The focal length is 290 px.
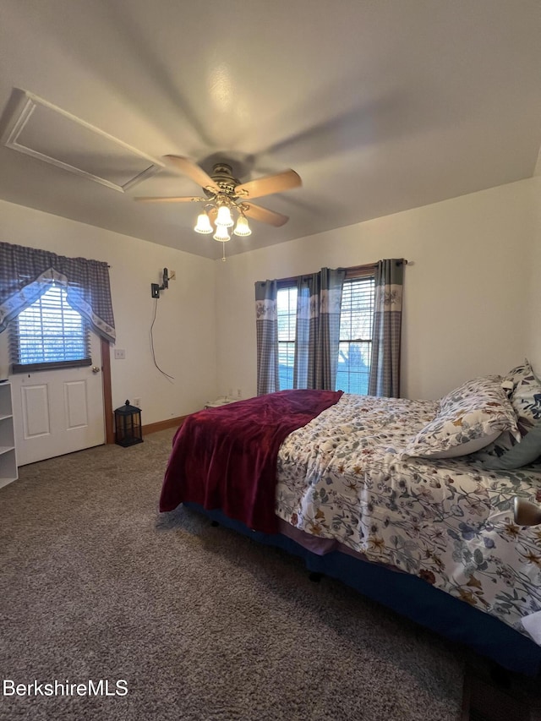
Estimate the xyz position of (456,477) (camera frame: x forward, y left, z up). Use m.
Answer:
(1.16, -0.74, -0.47)

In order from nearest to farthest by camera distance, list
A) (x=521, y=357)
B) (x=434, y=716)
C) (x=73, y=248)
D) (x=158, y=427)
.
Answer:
(x=434, y=716) → (x=521, y=357) → (x=73, y=248) → (x=158, y=427)

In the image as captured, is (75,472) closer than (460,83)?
No

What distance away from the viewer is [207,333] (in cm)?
463

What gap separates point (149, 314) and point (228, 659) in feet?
11.6

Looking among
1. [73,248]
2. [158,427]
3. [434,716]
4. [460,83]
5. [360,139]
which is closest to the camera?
[434,716]

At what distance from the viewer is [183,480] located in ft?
6.61

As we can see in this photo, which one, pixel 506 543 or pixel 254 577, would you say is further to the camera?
pixel 254 577

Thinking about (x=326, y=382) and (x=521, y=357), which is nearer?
(x=521, y=357)

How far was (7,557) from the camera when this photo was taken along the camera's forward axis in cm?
171

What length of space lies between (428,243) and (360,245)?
2.25ft

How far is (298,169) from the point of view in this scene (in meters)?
2.21

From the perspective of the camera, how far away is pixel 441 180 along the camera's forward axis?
240 centimetres

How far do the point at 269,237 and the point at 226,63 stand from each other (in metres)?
2.34

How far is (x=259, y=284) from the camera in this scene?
4.00 meters

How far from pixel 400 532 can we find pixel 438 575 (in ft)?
0.61

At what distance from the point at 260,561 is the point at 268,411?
0.93 m

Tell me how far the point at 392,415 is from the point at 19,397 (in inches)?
135

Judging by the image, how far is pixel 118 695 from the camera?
106 centimetres

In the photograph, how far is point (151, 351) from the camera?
12.9 ft

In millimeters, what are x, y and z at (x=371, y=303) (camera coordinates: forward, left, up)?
(3244, -1124, 639)

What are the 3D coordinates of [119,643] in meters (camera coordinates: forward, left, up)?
(1.23, 0.64, -1.19)

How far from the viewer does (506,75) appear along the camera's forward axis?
1.44 metres
